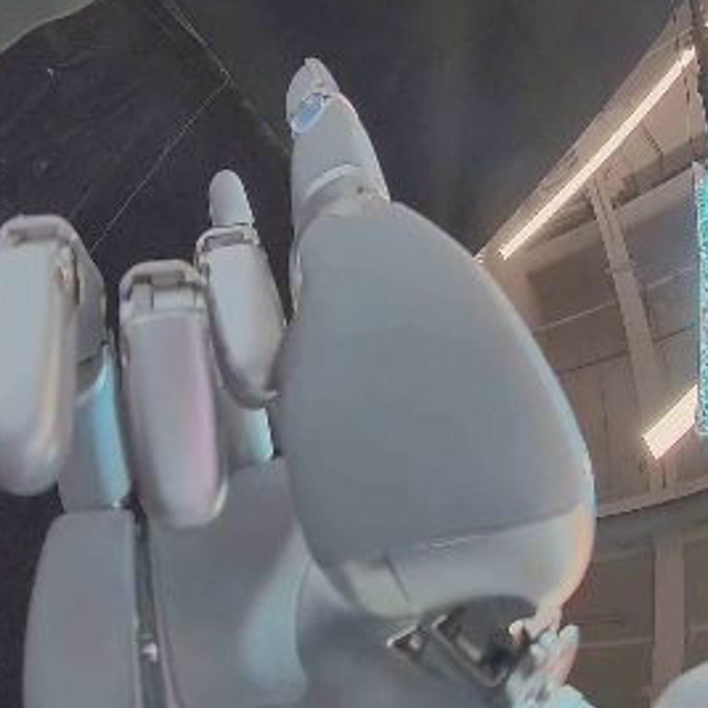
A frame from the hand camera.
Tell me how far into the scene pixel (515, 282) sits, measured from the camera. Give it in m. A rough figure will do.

Roughly 2.64 m from the viewpoint.

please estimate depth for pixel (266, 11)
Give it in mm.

697 mm or so.

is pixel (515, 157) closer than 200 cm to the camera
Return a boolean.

True

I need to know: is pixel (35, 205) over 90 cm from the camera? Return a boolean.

False

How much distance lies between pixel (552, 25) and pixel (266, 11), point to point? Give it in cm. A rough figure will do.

Just about 79 cm.

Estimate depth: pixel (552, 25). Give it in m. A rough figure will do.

That's 0.71 m.

